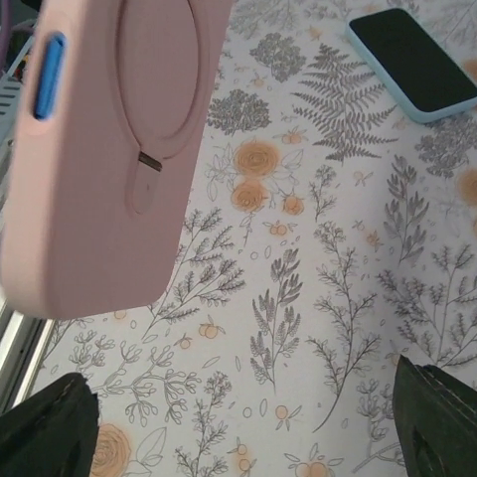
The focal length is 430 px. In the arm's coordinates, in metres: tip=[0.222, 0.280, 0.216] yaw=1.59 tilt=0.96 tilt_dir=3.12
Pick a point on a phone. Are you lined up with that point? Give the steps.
Phone: pixel (433, 89)
Spot straight below the gripper: (238, 451)
Offset right in the picture ~ 0.180 m
Offset up in the picture ~ 0.308 m
Picture right, in the arm's axes = (cos(yaw), sin(yaw)) = (cos(1.59), sin(1.59)) = (-0.019, 1.000)
Picture up, in the arm's axes = (-sin(yaw), cos(yaw)) = (-1.000, -0.019)
Move = offset right * picture right + offset up * picture up = 0.180 * (-0.019, 1.000) + 0.308 * (-1.000, -0.019) = (-0.311, 0.174) m
Goal = tip + move = (0.222, 0.280) + (-0.311, 0.174) = (-0.089, 0.454) m
Distance to move = sqrt((-0.311)**2 + 0.174**2) = 0.356 m
Lined up (within 0.02 m)? 0.356 >= 0.02, so no
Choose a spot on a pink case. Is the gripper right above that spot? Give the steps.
Pink case: pixel (94, 209)
Spot straight below the gripper: (238, 451)
Offset right in the picture ~ -0.038 m
Offset up in the picture ~ 0.040 m
Picture right, in the arm's axes = (cos(yaw), sin(yaw)) = (cos(1.59), sin(1.59)) = (-0.019, 1.000)
Picture up, in the arm's axes = (-sin(yaw), cos(yaw)) = (-1.000, -0.019)
Move = offset right * picture right + offset up * picture up = -0.038 * (-0.019, 1.000) + 0.040 * (-1.000, -0.019) = (-0.039, -0.039) m
Goal = tip + move = (0.222, 0.280) + (-0.039, -0.039) = (0.183, 0.241) m
Distance to move = sqrt((-0.039)**2 + (-0.039)**2) = 0.055 m
Lined up (within 0.02 m)? 0.055 >= 0.02, so no
